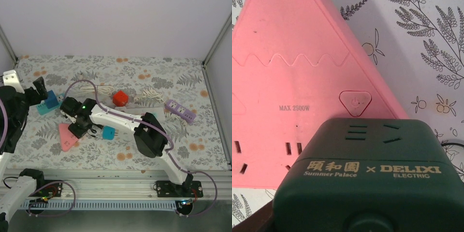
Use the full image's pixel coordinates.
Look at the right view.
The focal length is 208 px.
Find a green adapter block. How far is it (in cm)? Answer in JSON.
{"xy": [372, 188], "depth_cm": 5.7}
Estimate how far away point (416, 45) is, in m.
0.134
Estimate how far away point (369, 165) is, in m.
0.066
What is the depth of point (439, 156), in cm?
7.3
